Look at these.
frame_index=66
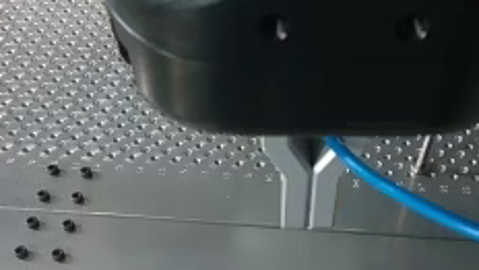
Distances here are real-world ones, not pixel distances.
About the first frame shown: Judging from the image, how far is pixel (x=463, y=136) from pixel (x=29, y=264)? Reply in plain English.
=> Estimated: 0.415 m.
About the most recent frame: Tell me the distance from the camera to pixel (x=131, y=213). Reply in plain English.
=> Roughly 0.547 m from the viewpoint.
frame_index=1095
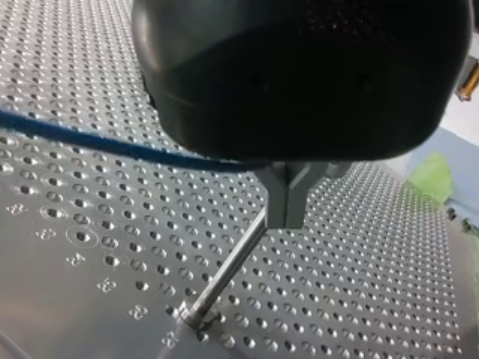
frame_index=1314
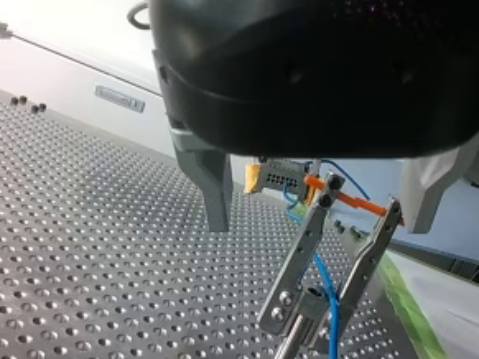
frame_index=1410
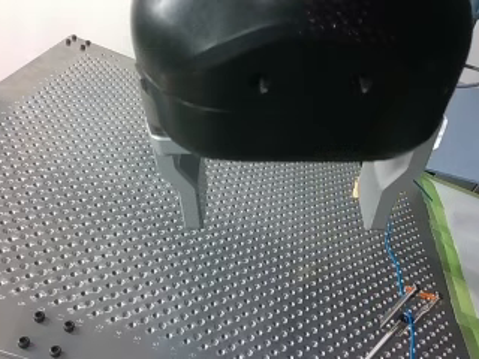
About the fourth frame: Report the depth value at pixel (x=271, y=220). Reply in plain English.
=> Pixel (x=271, y=220) sits about 0.710 m away.
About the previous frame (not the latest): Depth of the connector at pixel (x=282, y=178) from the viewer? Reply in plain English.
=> Roughly 0.443 m from the viewpoint.
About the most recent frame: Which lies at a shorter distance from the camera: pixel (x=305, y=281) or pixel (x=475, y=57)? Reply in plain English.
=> Pixel (x=305, y=281) is in front.
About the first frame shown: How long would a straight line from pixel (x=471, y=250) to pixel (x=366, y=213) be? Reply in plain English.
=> Roughly 0.093 m.
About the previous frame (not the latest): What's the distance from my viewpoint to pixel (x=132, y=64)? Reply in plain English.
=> I'd say 1.219 m.
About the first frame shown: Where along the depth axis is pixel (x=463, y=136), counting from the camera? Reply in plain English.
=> The camera is 0.610 m from pixel (x=463, y=136).
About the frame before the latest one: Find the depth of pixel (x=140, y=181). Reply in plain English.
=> Pixel (x=140, y=181) sits about 0.641 m away.
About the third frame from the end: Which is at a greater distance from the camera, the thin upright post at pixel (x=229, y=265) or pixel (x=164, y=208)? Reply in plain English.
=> pixel (x=164, y=208)
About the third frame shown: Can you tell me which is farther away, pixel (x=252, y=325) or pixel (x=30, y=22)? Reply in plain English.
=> Pixel (x=30, y=22), I'd say.
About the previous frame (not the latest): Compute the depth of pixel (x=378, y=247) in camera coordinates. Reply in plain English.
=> 0.174 m or so.
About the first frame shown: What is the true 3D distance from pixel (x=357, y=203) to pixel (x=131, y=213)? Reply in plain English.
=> Roughly 0.200 m.
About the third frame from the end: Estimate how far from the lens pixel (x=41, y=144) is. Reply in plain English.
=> Pixel (x=41, y=144) sits about 0.285 m away.
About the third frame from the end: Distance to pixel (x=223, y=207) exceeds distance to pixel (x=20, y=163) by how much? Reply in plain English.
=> Pixel (x=223, y=207) is farther by 0.087 m.
